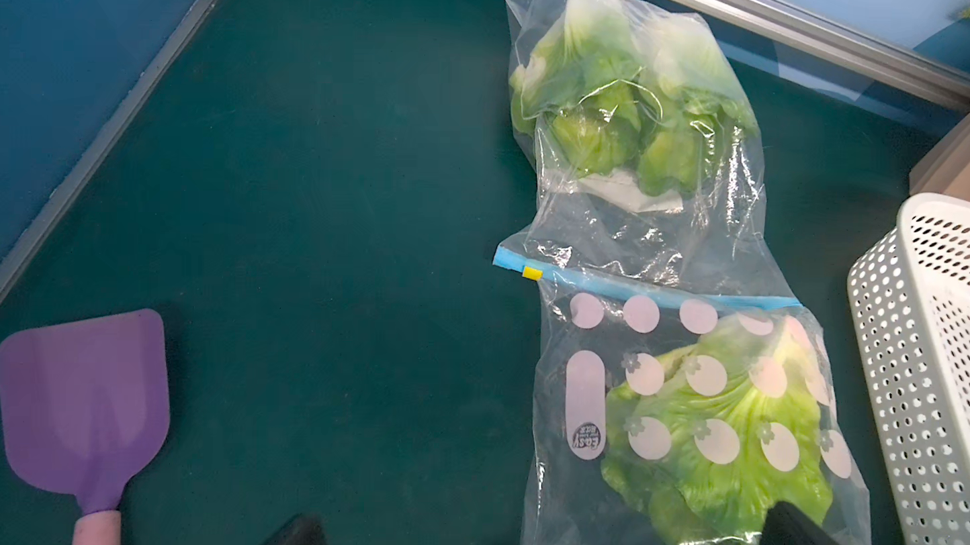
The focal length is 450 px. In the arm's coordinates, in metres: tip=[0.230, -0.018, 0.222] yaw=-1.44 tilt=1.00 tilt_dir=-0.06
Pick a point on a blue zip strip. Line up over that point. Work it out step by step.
Blue zip strip: at (616, 288)
Spot straight below the gripper: (437, 527)
Gap right in the picture: about 0.110 m
Gap up in the picture: about 0.143 m
Picture right, in the arm's axes = (cos(yaw), sin(yaw)) = (cos(-1.44), sin(-1.44)) = (0.130, -0.991)
Picture up, in the arm's axes = (-sin(yaw), cos(yaw)) = (0.991, 0.130)
Move = gap right * picture right + gap up * picture up = 0.110 * (0.130, -0.991) + 0.143 * (0.991, 0.130) = (0.156, -0.090) m
Goal = tip + move = (0.230, -0.018) + (0.156, -0.090) = (0.386, -0.108) m
Length of the move = sqrt(0.156^2 + (-0.090)^2) = 0.180 m
Lined up before moving (within 0.02 m)? 0.180 >= 0.02, so no
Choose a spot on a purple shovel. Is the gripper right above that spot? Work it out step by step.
Purple shovel: at (83, 374)
Spot straight below the gripper: (437, 527)
Gap right in the picture: about -0.203 m
Gap up in the picture: about 0.070 m
Picture right, in the arm's axes = (cos(yaw), sin(yaw)) = (cos(-1.44), sin(-1.44)) = (0.130, -0.991)
Picture up, in the arm's axes = (-sin(yaw), cos(yaw)) = (0.991, 0.130)
Move = gap right * picture right + gap up * picture up = -0.203 * (0.130, -0.991) + 0.070 * (0.991, 0.130) = (0.043, 0.210) m
Goal = tip + move = (0.230, -0.018) + (0.043, 0.210) = (0.273, 0.192) m
Length of the move = sqrt(0.043^2 + 0.210^2) = 0.214 m
Lined up (within 0.02 m)? 0.214 >= 0.02, so no
